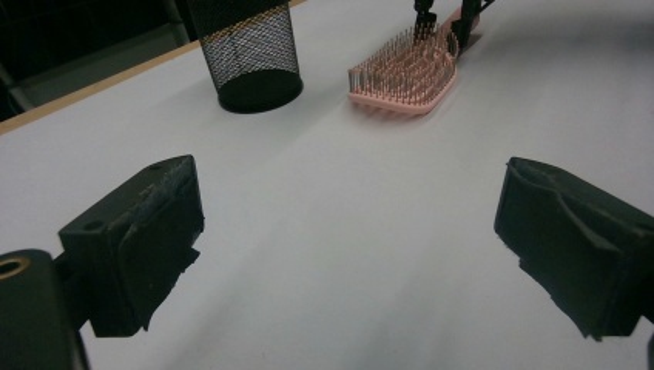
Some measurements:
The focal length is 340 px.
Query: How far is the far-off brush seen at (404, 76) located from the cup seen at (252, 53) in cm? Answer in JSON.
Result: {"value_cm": 12.7}
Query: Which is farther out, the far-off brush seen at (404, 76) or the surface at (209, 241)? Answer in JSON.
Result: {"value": "far-off brush seen at (404, 76)"}
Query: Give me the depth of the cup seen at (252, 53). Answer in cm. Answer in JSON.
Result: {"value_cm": 27.0}
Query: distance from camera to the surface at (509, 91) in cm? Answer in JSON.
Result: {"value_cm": 28.2}
